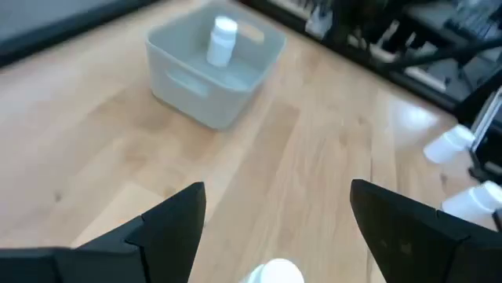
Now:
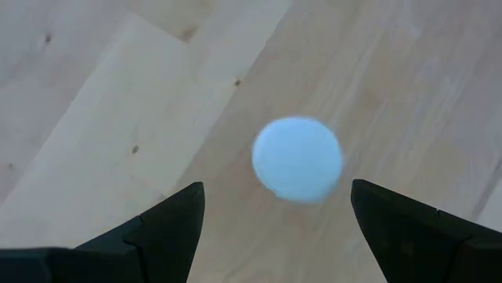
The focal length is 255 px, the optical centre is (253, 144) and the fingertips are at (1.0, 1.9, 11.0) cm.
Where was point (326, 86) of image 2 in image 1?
[260, 225]
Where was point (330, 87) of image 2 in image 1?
[262, 226]
